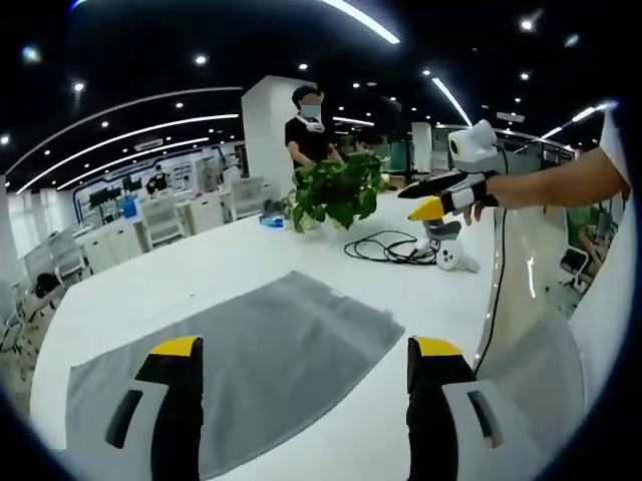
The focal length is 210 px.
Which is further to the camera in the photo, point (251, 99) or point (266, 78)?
point (251, 99)

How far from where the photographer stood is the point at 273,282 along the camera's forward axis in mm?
544

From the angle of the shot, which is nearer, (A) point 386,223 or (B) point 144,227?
(A) point 386,223

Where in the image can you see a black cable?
(391, 248)

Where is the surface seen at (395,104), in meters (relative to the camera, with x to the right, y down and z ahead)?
(0.777, -1.328, 1.598)

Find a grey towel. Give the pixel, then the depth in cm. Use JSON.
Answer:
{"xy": [241, 366], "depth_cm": 30.0}

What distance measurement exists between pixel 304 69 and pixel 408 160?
271.9 centimetres

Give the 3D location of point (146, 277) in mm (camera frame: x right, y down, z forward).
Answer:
(-615, 120, 603)

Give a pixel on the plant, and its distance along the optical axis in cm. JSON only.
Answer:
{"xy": [336, 190], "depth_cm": 67.7}

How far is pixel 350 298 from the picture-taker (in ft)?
1.51

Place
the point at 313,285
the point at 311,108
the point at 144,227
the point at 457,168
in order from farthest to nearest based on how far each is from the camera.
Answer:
1. the point at 144,227
2. the point at 311,108
3. the point at 313,285
4. the point at 457,168

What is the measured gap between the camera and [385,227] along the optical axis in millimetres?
843

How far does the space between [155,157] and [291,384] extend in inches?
269.33

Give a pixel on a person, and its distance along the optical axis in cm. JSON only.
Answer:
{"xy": [309, 125], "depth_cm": 155.1}

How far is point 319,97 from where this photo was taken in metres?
1.52

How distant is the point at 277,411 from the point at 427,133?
6183mm

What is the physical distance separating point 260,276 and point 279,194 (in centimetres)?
267.3

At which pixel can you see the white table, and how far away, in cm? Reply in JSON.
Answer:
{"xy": [201, 276], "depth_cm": 59.7}

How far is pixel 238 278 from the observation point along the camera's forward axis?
57.7 centimetres

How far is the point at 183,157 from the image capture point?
200.18 inches

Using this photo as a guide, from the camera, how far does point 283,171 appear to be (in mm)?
3142

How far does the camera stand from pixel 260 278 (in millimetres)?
570
